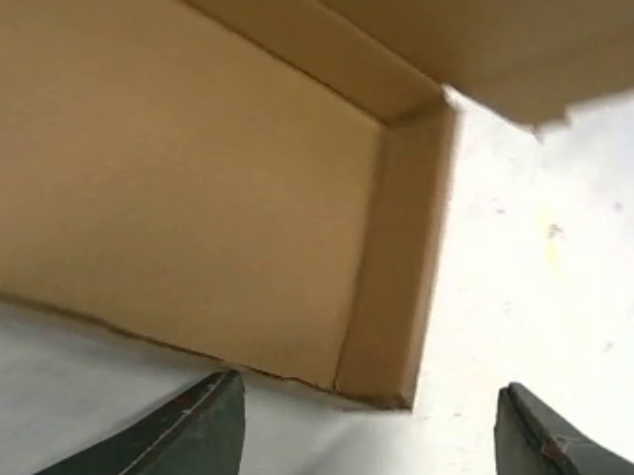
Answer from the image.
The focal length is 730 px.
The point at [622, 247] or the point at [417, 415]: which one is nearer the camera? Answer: point at [417, 415]
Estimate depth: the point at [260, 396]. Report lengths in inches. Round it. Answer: 7
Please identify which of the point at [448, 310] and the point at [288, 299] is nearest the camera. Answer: point at [288, 299]
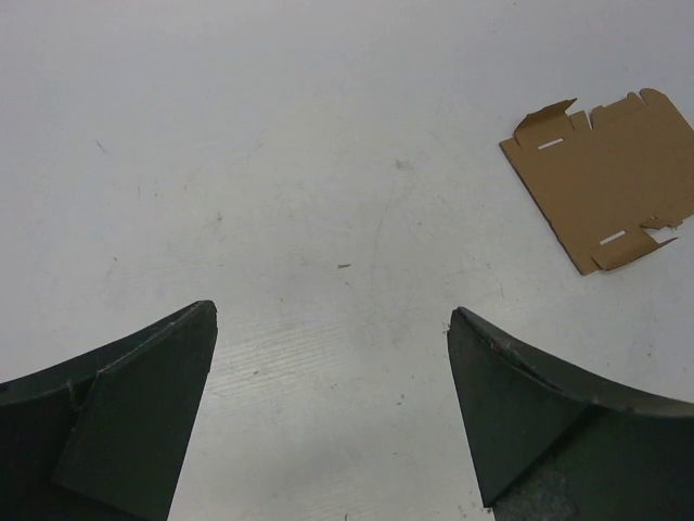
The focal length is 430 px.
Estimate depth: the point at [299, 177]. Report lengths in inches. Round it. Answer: 17
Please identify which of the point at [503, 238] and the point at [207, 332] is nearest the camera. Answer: point at [207, 332]
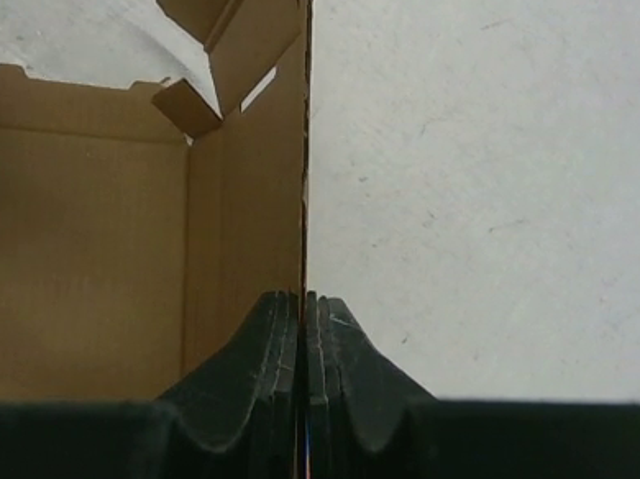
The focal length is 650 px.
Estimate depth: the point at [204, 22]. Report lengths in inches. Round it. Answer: 8
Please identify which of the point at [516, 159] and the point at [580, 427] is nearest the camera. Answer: point at [580, 427]
